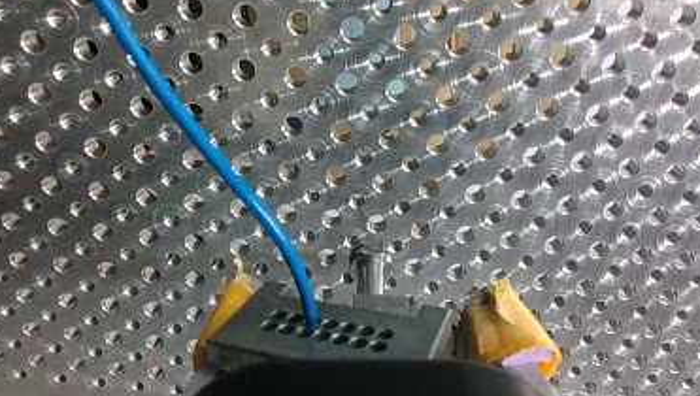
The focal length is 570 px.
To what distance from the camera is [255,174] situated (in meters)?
0.243

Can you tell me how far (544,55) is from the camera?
0.218m

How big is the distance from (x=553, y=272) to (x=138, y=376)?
21.3cm

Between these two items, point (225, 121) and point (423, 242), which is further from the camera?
point (423, 242)

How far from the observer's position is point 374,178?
0.243m

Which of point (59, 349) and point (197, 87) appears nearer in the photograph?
point (197, 87)

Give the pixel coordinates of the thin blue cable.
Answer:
[193, 136]

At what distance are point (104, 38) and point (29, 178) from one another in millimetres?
73

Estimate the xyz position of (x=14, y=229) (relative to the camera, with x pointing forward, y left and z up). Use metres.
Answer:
(0.257, 0.150, -0.014)

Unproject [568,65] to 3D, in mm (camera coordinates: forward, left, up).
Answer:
(219, -84, 51)

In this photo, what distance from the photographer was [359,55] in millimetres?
220

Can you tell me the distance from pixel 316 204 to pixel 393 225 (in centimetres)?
3.6

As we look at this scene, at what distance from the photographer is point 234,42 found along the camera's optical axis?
0.721ft

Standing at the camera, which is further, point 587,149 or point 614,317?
point 614,317

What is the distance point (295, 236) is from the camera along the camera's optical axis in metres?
0.255

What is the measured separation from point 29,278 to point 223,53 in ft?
0.476

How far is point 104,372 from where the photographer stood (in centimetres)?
29.2

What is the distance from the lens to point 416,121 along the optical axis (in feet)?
0.761
